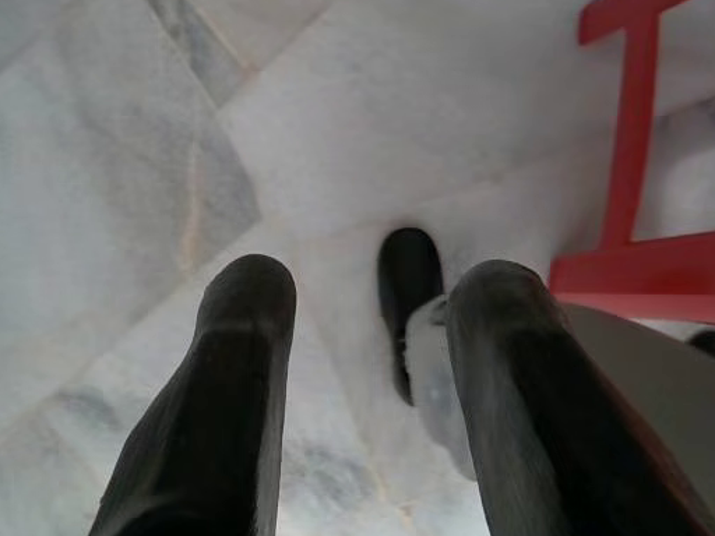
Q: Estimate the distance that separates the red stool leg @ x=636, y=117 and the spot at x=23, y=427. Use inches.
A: 29.1 in
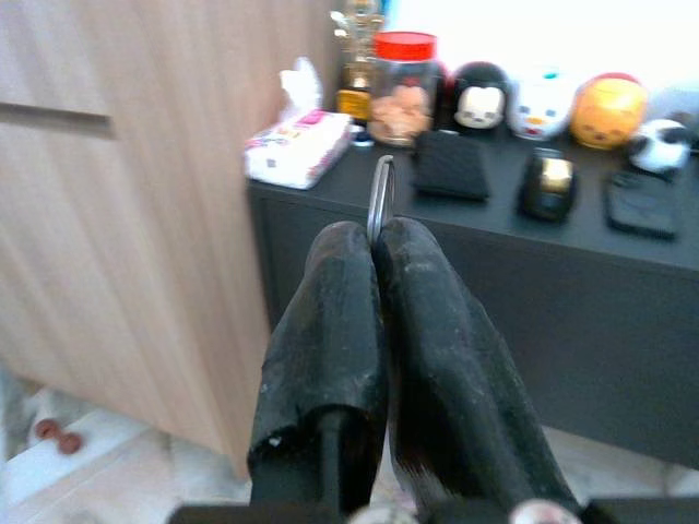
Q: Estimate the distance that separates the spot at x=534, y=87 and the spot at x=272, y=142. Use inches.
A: 17.6 in
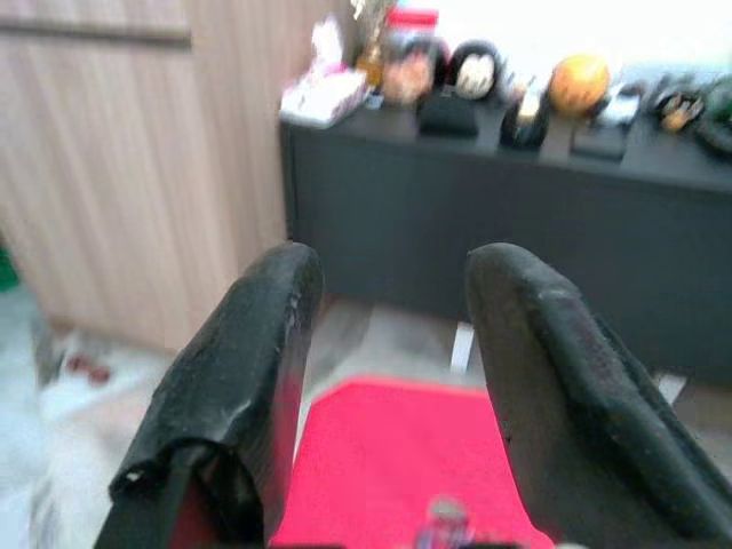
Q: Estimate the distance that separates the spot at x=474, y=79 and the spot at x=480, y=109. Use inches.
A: 3.2 in
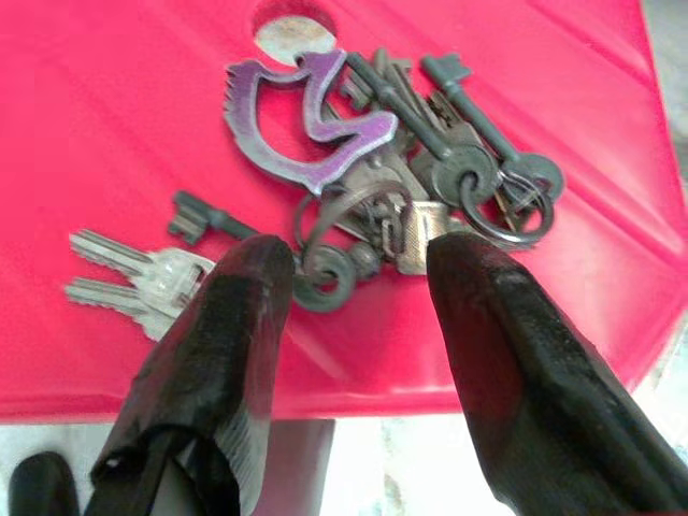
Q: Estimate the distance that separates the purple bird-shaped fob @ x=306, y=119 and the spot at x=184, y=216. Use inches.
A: 1.9 in
